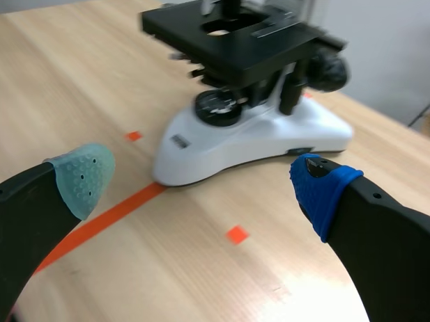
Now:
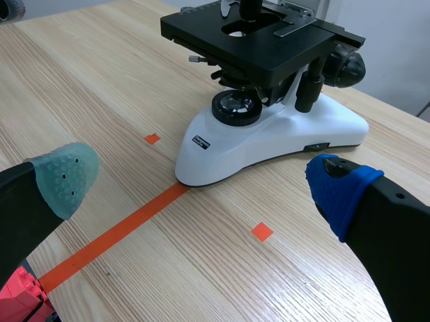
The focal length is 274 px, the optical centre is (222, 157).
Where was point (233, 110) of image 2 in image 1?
[213, 110]
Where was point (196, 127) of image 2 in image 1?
[176, 126]
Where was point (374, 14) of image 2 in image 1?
[370, 23]
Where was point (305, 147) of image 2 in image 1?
[288, 150]
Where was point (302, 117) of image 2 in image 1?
[286, 121]
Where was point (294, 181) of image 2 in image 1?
[275, 184]
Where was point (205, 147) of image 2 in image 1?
[184, 146]
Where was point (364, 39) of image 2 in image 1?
[345, 43]
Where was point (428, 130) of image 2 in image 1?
[414, 139]
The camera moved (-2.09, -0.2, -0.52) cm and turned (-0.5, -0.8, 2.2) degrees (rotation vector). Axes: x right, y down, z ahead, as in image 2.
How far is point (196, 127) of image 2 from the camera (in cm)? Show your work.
Match in image 1: (176, 126)
Lens distortion: small
Without the rotation = (176, 126) rotated by (0.5, 0.8, -2.2) degrees = (179, 125)
Parallax in x = 179 - 196 = -17 px
Pixels from centre = 179 - 222 = -43 px
Depth = (focal length · move right - pixels from centre · move ahead) / parallax = (274 · (-2.09) - (-43) · (-0.52)) / (-17) = (-572.66 - 22.36) / (-17) = -595.02 / (-17) = 35.0 cm
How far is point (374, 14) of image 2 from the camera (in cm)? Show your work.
Match in image 1: (370, 23)
Lens distortion: small
Without the rotation = (370, 23) rotated by (0.5, 0.8, -2.2) degrees = (370, 13)
Parallax in x = 370 - 374 = -4 px, too small to triangulate
Depth by eye ≈ 114.4 cm
